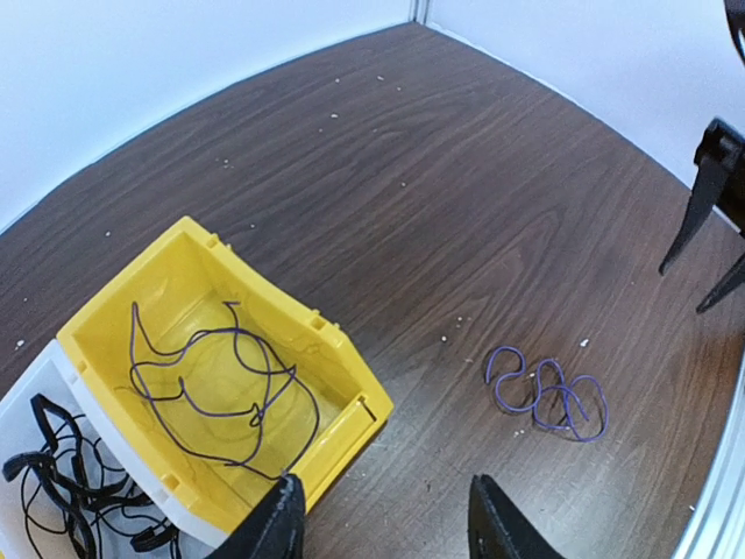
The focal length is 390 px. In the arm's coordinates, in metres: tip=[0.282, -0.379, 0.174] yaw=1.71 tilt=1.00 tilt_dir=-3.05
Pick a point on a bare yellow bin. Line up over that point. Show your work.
Bare yellow bin: at (179, 282)
Spot straight below the gripper: (365, 507)
Offset right in the image ≈ -0.139 m
Offset up in the image ≈ 0.136 m
Image right, in the arm's axes = (cos(yaw), sin(yaw)) = (cos(1.71), sin(1.71)) = (-0.139, 0.990)
Image up, in the arm's axes = (-sin(yaw), cos(yaw)) = (-0.990, -0.139)
Move = offset right × image right + offset up × image up = -0.139 × (-0.139, 0.990) + 0.136 × (-0.990, -0.139) = (-0.115, -0.157) m
Goal = tip + move = (0.282, -0.379) + (-0.115, -0.157) = (0.167, -0.536) m
Length of the move = √((-0.115)² + (-0.157)²) = 0.195 m
Lined up before the move (within 0.02 m)? 0.195 ≥ 0.02, so no
